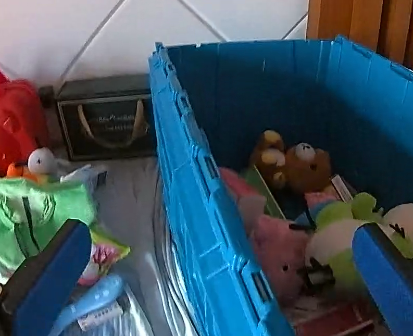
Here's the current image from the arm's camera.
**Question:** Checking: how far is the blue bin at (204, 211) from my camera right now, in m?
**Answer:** 0.222m

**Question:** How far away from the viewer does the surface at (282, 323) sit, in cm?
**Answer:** 14.1cm

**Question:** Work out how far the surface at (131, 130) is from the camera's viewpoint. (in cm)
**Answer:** 70.5cm

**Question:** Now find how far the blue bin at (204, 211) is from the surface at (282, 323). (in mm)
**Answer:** 101mm

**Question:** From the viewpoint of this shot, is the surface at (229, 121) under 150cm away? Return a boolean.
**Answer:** true

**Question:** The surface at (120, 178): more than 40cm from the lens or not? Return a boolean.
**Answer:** true

